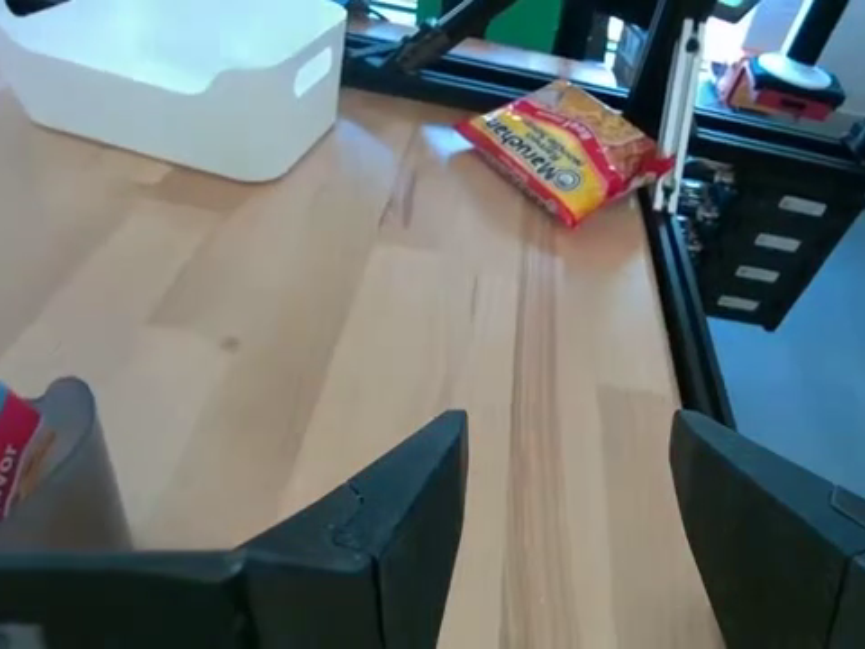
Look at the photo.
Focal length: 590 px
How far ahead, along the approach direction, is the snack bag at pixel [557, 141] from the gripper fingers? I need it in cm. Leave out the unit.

37.0

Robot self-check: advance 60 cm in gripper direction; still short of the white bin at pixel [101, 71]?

No

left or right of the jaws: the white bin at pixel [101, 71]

left

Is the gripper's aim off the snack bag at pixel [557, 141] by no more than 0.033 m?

No

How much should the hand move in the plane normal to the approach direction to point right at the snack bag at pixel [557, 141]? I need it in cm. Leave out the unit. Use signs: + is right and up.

[2.2, 3.9]

